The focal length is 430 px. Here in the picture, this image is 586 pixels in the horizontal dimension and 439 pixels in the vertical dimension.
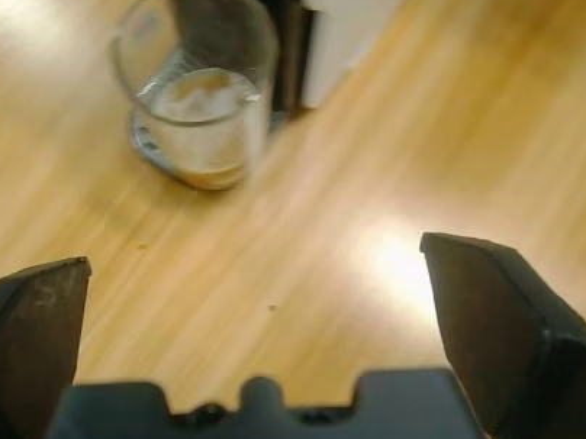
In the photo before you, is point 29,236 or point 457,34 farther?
point 457,34

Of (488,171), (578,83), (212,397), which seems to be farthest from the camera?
(578,83)

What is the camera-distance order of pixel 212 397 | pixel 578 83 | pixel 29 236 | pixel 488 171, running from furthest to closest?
pixel 578 83
pixel 488 171
pixel 29 236
pixel 212 397

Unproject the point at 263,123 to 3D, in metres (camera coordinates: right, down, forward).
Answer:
(-0.017, -0.053, 0.252)

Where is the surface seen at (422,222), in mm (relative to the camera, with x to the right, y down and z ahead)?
(88, 3, 305)

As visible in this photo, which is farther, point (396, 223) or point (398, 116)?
point (398, 116)

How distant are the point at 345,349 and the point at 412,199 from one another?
0.371 ft

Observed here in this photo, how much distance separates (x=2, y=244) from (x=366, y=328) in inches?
9.95

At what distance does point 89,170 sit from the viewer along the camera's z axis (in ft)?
0.979

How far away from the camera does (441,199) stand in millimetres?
311

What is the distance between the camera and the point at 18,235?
28.1 cm

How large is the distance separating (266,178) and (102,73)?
14.3 centimetres

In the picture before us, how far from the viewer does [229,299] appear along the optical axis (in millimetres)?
280

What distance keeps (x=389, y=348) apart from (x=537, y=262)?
115 millimetres

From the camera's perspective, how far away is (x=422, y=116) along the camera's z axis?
1.075 feet

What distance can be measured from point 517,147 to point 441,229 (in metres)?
0.081

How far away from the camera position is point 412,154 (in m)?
0.319

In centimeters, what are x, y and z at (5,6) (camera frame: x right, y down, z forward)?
(-21.7, -16.0, 33.2)

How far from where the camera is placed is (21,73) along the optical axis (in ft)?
1.039

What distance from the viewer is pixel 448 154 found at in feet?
1.052

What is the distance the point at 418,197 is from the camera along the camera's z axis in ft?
1.017

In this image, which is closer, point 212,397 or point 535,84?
point 212,397

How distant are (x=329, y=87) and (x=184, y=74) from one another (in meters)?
0.098
